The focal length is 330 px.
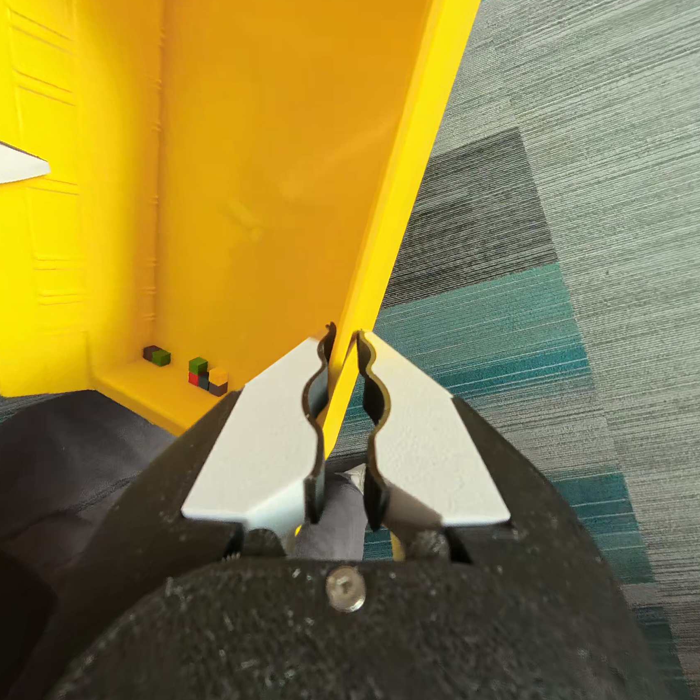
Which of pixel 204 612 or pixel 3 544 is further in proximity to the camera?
pixel 3 544

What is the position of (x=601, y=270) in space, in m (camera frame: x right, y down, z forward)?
(0.737, -0.232, 0.986)

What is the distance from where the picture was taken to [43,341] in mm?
212

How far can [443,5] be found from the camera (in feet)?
0.313

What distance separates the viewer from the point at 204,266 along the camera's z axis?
236 millimetres

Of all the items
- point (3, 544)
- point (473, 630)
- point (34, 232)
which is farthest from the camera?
point (3, 544)

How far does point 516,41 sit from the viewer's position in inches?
43.36

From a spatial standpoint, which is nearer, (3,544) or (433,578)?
(433,578)

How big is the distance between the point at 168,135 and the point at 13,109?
0.074 m

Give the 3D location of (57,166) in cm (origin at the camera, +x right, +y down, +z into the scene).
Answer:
(-16.7, -10.5, 19.2)

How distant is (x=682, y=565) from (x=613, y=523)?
181 millimetres

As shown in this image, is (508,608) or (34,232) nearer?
(508,608)

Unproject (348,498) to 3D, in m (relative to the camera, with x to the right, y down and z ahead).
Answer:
(-0.004, 0.320, 0.704)

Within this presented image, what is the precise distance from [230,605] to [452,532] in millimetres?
39

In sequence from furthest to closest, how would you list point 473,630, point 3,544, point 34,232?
point 3,544, point 34,232, point 473,630

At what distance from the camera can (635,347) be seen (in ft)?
3.109

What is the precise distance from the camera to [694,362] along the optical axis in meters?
0.913

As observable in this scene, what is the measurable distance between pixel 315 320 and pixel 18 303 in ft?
0.576

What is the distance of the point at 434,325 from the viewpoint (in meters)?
1.081

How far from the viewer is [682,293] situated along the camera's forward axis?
0.934 meters

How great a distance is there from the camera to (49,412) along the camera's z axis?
394 mm

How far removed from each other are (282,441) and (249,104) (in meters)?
0.205

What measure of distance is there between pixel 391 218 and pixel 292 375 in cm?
7.1
